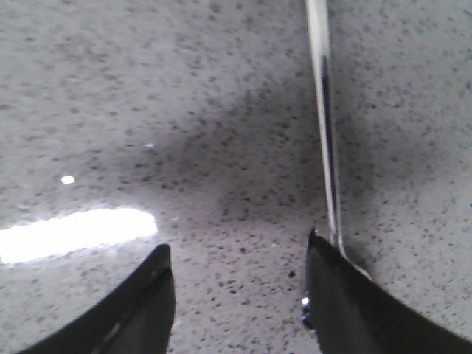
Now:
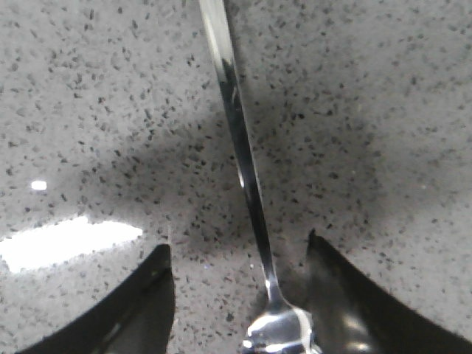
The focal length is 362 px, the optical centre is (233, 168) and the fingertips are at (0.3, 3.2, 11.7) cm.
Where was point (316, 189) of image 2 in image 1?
[378, 169]
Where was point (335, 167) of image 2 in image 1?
[395, 152]
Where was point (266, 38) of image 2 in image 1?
[353, 40]
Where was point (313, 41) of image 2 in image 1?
[391, 46]
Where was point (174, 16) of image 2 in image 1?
[281, 15]
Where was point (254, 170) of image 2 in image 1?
[323, 150]
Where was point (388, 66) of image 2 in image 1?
[448, 71]
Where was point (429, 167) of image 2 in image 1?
out of view
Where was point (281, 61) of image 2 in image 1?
[363, 59]
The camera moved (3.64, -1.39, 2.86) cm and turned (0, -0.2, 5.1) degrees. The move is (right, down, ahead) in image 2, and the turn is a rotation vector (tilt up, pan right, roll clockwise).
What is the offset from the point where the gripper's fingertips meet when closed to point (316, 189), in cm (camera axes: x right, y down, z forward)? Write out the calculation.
In image 1: (378, 169)
Lens distortion: small
With the camera's turn undone = (378, 169) rotated by (0, 0.2, -5.1) degrees = (379, 156)
Shift in x = 379 - 316 = 63 px
Pixels from centre = 379 - 233 = 146 px
Depth = (focal length * move right - pixels from centre * move ahead) / shift = (362 * 3.64 - 146 * 2.86) / 63 = (1317.68 - 417.56) / 63 = 900.12 / 63 = 14.3 cm
Right of the camera = (x - centre x) * depth / focal length = (316 - 233) * 14.3 / 362 = 3.3 cm
Down from the camera = (y - centre y) * depth / focal length = (189 - 168) * 14.3 / 362 = 0.8 cm
From the fingertips = (right, down, depth) - fingertips = (3.3, 0.8, 14.3) - (0.3, 3.2, 11.7) = (3.0, -2.4, 2.6) cm
Would the fingertips close on that exact spot? no
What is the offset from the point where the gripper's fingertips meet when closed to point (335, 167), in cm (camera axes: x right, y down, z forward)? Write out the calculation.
In image 1: (395, 152)
Lens distortion: small
With the camera's turn undone = (395, 152) rotated by (0, 0.2, -5.1) degrees = (394, 138)
Shift in x = 394 - 335 = 59 px
Pixels from centre = 394 - 233 = 161 px
Depth = (focal length * move right - pixels from centre * move ahead) / shift = (362 * 3.64 - 161 * 2.86) / 59 = (1317.68 - 460.46) / 59 = 857.22 / 59 = 14.5 cm
Right of the camera = (x - centre x) * depth / focal length = (335 - 233) * 14.5 / 362 = 4.1 cm
Down from the camera = (y - centre y) * depth / focal length = (167 - 168) * 14.5 / 362 = 0.0 cm
From the fingertips = (right, down, depth) - fingertips = (4.1, 0.0, 14.5) - (0.3, 3.2, 11.7) = (3.8, -3.2, 2.8) cm
Would the fingertips close on that exact spot? no
